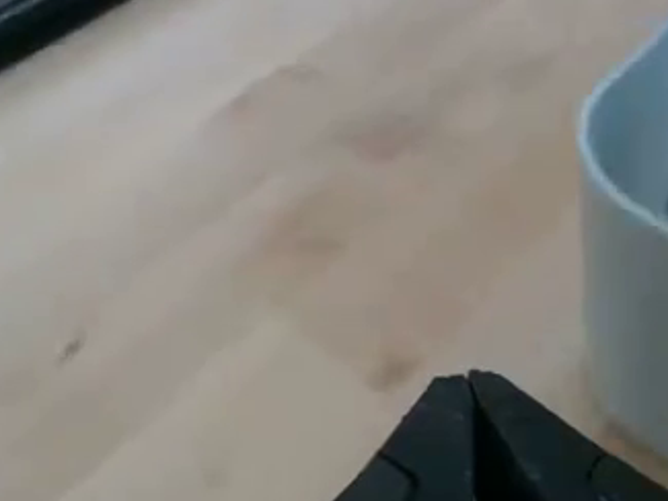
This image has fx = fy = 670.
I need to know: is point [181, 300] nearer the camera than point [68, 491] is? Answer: no
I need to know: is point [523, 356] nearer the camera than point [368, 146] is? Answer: yes
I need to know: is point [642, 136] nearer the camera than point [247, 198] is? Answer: yes
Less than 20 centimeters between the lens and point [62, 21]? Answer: no
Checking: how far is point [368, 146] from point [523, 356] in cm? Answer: I get 10.5 centimeters.
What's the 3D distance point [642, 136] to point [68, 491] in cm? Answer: 17.0 centimeters
